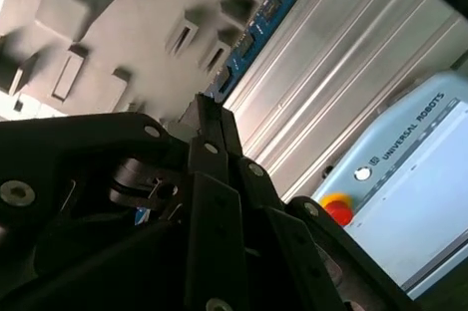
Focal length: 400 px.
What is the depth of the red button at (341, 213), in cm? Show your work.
True size ≈ 2.8 cm
Opposite edges: (331, 203), (350, 222)
Size in pixels = √((350 - 331)² + (222 - 203)²) = 27 px
Depth = focal length × true size / size in pixels = 400 × 2.8 / 27 = 41.5 cm
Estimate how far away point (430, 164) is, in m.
0.405
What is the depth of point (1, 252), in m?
0.072
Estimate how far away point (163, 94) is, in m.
0.405
